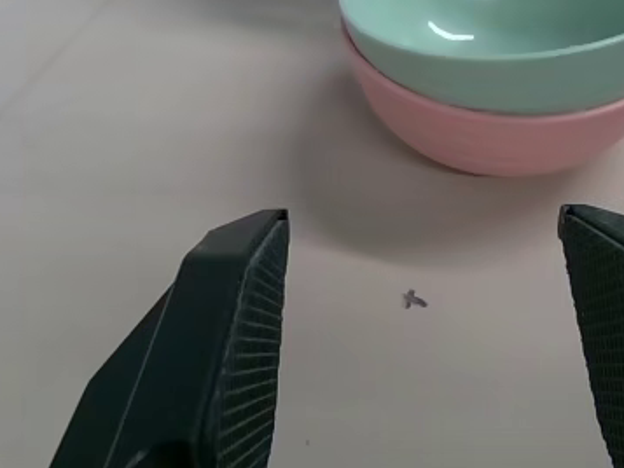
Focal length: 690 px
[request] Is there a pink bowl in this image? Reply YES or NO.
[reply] YES
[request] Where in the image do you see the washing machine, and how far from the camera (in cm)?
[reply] Not in view
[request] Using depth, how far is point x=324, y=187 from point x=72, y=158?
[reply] 11.6 cm
